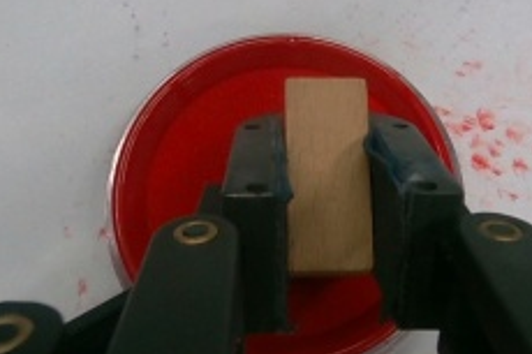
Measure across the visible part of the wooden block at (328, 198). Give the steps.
True size: about 3.7 cm
Opposite edges: (325, 78), (331, 273)
Size in pixels = sqrt((331 - 325)^2 + (273 - 78)^2) = 195 px
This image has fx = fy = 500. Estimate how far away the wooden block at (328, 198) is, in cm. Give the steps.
Distance = focal length * true size / size in pixels = 500 * 3.7 / 195 = 9.5 cm
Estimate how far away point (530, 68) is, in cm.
13.5
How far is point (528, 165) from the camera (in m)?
0.129
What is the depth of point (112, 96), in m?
0.131
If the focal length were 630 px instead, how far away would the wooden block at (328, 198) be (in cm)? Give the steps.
Distance = focal length * true size / size in pixels = 630 * 3.7 / 195 = 12.0 cm
